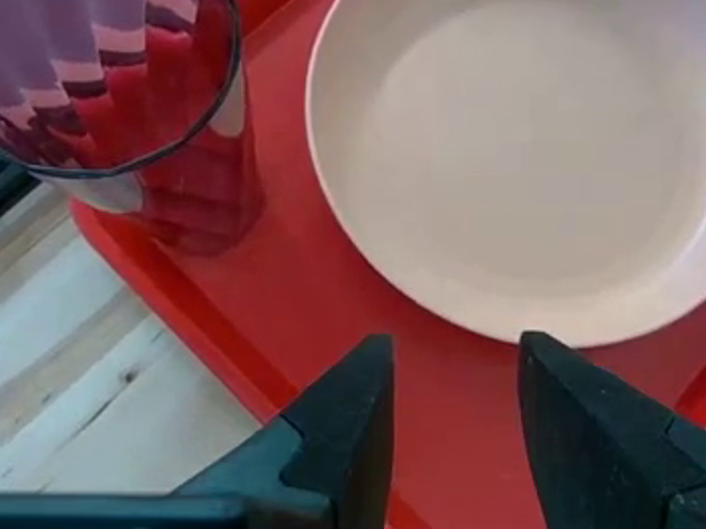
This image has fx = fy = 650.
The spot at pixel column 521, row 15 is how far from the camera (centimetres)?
Approx. 37.5 centimetres
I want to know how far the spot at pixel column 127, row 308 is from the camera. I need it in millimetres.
Approx. 346 millimetres
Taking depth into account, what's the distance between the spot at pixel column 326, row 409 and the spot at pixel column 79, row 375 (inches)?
Approx. 11.7 inches
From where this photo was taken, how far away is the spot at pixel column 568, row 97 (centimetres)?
Approx. 36.5 centimetres
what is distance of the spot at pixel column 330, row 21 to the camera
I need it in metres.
Approx. 0.339 metres
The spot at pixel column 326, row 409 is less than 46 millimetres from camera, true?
No
